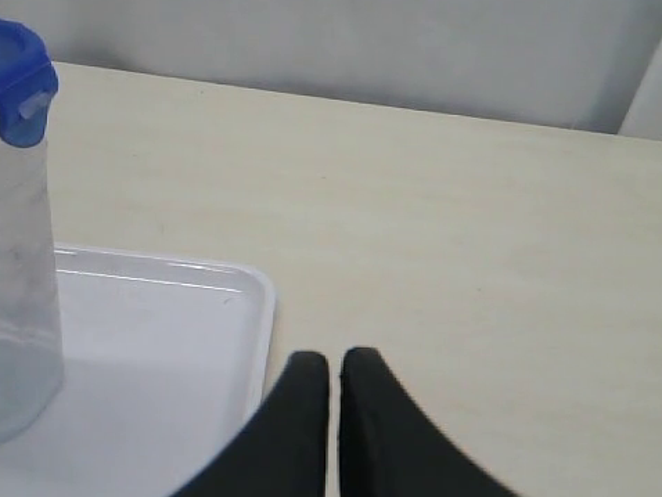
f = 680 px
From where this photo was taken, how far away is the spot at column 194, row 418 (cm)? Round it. It's about 34 cm away.
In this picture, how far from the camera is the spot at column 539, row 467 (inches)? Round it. The spot at column 539, row 467 sits about 14 in away.
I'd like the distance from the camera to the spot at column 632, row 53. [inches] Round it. Maybe 27 in.
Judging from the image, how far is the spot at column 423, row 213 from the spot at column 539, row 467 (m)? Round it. Roughly 0.24 m in a straight line.
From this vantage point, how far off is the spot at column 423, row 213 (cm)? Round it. I'd say 54 cm.
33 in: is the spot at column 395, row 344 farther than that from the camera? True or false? False.
